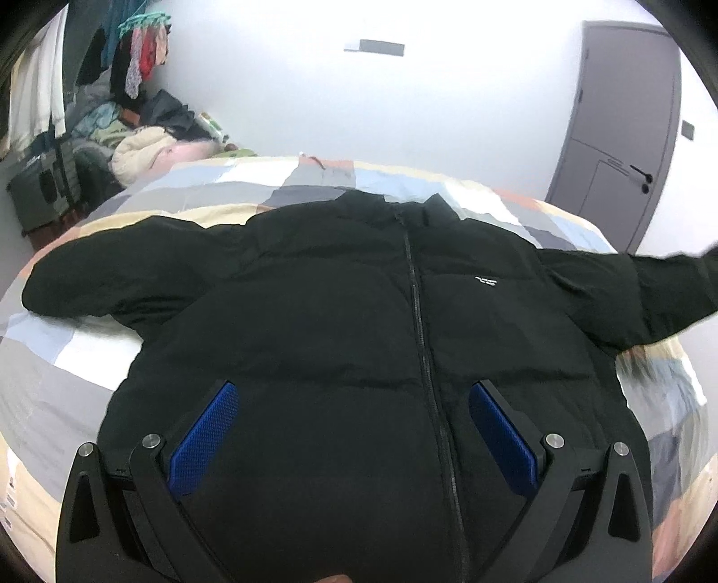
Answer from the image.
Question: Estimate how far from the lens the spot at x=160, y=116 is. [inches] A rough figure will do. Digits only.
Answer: 42

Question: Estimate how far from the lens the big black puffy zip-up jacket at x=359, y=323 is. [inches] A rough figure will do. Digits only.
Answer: 10

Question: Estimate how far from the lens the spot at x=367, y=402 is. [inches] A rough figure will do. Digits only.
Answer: 8

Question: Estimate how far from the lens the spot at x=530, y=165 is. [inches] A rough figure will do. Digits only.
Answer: 57

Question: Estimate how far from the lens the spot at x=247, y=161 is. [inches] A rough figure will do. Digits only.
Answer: 28

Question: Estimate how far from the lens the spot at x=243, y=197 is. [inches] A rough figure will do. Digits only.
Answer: 21

